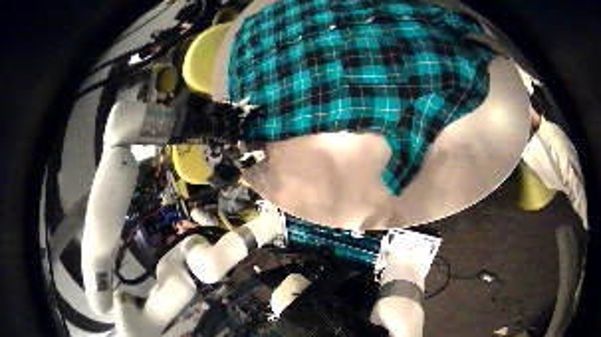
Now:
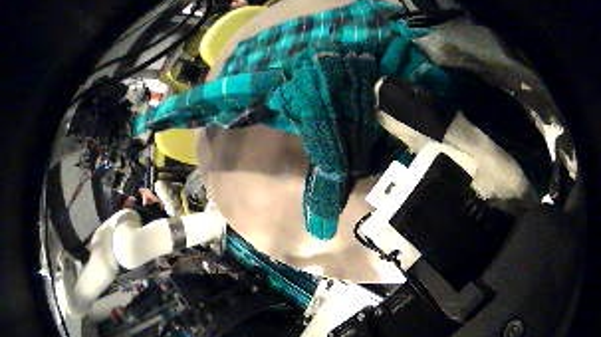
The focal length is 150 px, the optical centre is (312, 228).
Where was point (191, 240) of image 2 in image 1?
[261, 241]
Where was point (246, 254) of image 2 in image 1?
[310, 237]
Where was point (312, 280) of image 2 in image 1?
[376, 239]
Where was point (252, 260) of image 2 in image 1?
[317, 240]
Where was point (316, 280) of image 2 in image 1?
[379, 238]
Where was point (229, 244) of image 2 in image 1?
[290, 235]
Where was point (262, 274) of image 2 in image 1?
[330, 249]
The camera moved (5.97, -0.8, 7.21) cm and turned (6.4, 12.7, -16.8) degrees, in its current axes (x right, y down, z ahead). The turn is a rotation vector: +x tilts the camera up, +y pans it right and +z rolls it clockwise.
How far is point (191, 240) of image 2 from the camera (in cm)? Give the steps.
Match in image 1: (261, 241)
Lens distortion: too large to triangulate
Estimated depth ~ 34.7 cm
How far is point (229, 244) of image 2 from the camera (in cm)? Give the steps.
Match in image 1: (290, 235)
Lens distortion: too large to triangulate
Estimated depth ~ 44.2 cm
